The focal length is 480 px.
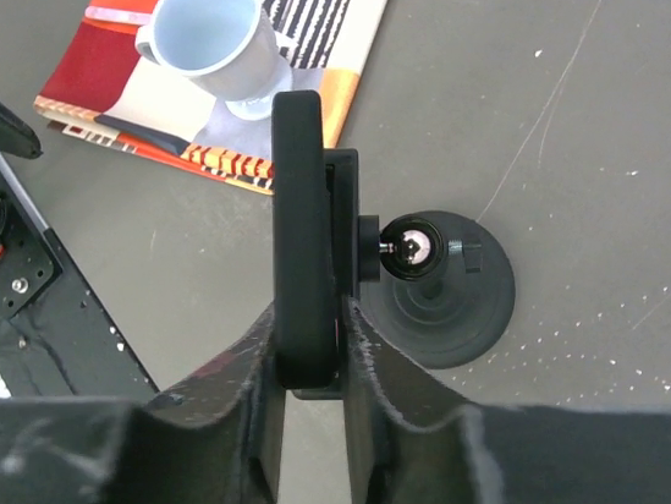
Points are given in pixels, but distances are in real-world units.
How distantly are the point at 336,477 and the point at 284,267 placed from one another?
283 mm

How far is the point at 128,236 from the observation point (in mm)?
426

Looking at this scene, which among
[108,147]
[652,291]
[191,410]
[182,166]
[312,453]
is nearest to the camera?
[191,410]

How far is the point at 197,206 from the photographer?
0.414 meters

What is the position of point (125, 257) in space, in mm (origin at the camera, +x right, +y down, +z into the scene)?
(-188, 5, 424)

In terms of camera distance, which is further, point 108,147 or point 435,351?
point 108,147

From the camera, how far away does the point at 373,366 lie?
0.098 metres

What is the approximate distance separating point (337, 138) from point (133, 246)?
0.673 feet

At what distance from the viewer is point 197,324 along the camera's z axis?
395 mm

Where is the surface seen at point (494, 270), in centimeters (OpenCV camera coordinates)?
(11.0, 1.3, 33.4)

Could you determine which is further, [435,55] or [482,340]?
[435,55]

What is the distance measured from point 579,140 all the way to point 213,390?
0.345 metres

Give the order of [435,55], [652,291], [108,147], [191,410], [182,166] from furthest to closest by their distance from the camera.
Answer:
[108,147] > [182,166] > [435,55] > [652,291] > [191,410]

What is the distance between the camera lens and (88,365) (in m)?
0.411

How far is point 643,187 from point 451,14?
0.198 meters

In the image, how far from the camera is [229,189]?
408 millimetres

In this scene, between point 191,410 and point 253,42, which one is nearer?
point 191,410

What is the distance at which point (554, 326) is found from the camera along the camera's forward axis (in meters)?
0.328

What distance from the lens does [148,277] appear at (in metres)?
0.414

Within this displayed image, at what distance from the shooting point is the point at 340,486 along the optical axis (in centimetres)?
34.5

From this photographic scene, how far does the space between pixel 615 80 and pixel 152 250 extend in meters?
0.391

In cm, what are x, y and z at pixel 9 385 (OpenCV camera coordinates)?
(-29.4, 12.1, 42.5)

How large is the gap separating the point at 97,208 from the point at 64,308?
96 millimetres
